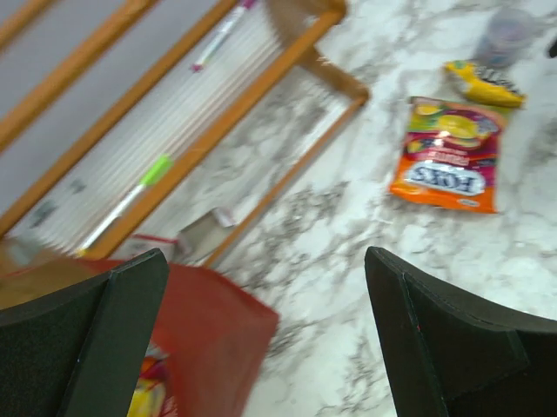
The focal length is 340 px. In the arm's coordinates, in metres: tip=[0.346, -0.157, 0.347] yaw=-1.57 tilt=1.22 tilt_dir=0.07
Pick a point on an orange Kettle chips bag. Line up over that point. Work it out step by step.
Orange Kettle chips bag: pixel (446, 169)
Where the gripper would land: (323, 307)
Error right in the picture ≈ 0.171 m
Error up in the picture ≈ 0.167 m
Picture right, in the arm's axes = (cos(yaw), sin(yaw)) = (cos(-1.57), sin(-1.57)) = (0.001, -1.000)
Picture up, in the arm's axes = (-sin(yaw), cos(yaw)) = (1.000, 0.001)
Move = error right × picture right + error up × picture up = 0.171 × (0.001, -1.000) + 0.167 × (1.000, 0.001) = (0.167, -0.171) m
Goal = tip + move = (0.346, -0.157) + (0.167, -0.171) = (0.513, -0.328) m
Distance to move = √(0.167² + (-0.171)²) = 0.239 m
Already lined up (within 0.02 m)? 0.239 ≥ 0.02, so no
